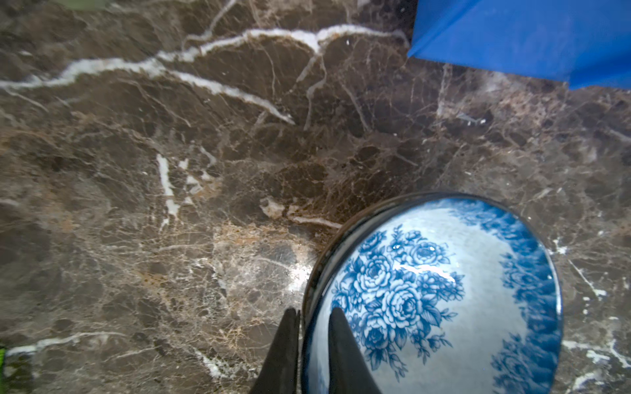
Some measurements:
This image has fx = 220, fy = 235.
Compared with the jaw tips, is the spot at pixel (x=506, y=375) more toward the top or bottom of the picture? bottom
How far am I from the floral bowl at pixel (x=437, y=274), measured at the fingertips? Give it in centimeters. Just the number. 8.5
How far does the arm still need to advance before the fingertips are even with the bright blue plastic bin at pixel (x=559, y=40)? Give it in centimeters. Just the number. 5.3
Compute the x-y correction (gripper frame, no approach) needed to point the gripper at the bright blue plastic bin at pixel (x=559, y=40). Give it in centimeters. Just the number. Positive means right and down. (11.0, -10.2)
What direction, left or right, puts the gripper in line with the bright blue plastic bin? right
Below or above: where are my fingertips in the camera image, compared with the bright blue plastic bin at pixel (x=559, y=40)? below
